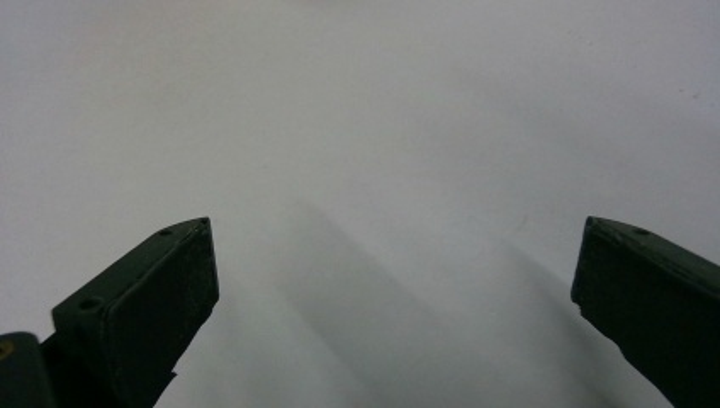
Estimate depth: the spot at (67, 208). In m, please. Tell me briefly.
Close to 0.148 m.

How far is the spot at (586, 138) located from the spot at (408, 249), in m? Tell me briefly.
~0.076 m

What's the straight distance from the spot at (663, 169) over to the spot at (168, 169), in m? Tell me briefly.
0.180 m

I want to know how far the spot at (585, 357) is from the spot at (547, 337). In m, please. Tell me briefly.
About 0.010 m apart.

Would you say the spot at (663, 169) or the spot at (168, 169) is farther from the camera? Answer in a sentence.
That would be the spot at (168, 169).

